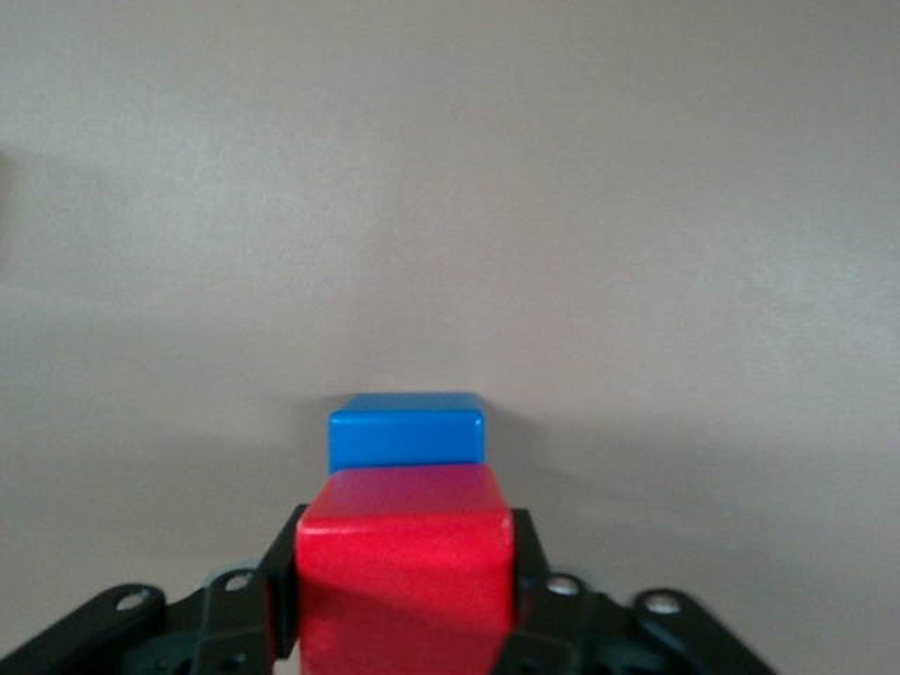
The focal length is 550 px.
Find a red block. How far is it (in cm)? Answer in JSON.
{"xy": [404, 547], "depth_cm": 12.7}
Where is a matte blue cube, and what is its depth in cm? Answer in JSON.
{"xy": [380, 429], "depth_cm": 17.0}
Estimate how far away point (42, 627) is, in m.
0.218
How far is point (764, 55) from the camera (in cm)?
21.2
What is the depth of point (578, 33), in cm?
21.1
